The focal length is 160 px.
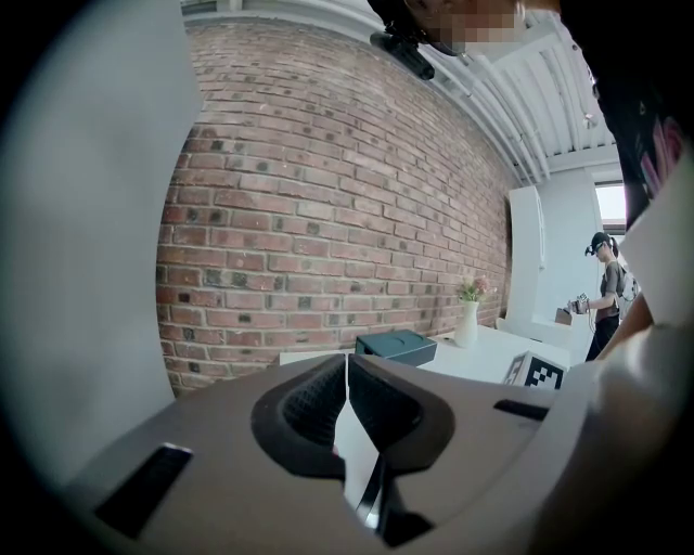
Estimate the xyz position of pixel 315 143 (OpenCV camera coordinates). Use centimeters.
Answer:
(-11.8, -46.9, 48.6)

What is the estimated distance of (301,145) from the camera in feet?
1.54

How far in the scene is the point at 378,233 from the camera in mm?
614

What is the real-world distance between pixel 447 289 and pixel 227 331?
100.2 cm

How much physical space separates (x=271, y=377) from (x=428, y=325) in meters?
0.87

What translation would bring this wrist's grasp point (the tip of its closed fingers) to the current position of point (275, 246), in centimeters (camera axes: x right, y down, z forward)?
(-22.7, -14.1, 36.0)

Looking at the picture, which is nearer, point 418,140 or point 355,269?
point 355,269

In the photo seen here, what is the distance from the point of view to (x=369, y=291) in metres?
0.61

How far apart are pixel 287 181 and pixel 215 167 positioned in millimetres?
241

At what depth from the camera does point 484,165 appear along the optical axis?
3.331 ft

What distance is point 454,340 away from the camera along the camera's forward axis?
656 mm

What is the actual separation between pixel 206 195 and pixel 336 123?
0.54 meters

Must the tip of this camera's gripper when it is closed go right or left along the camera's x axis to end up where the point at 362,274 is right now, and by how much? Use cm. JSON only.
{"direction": "right", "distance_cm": 4.5}

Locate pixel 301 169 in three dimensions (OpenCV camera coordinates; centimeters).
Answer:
(-15.3, -35.1, 47.9)

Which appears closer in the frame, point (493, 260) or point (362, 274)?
point (362, 274)

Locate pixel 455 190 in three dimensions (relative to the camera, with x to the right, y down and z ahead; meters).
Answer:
(0.646, -0.511, 0.816)

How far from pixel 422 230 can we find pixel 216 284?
0.82 metres

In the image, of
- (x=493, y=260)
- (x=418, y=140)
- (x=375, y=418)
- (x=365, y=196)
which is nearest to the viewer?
(x=375, y=418)

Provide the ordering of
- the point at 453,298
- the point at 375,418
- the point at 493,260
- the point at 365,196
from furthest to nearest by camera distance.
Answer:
the point at 493,260, the point at 453,298, the point at 365,196, the point at 375,418

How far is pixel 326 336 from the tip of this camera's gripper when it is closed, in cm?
48.7

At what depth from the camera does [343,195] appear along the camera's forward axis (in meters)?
0.54

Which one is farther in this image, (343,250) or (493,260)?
(493,260)

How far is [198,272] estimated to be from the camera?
15.09 inches

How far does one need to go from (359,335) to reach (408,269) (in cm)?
34.7

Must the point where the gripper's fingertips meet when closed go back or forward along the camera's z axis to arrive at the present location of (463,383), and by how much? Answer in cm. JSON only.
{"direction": "back", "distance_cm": 5.4}

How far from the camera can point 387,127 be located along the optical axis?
1.973 ft

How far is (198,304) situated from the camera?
387 mm
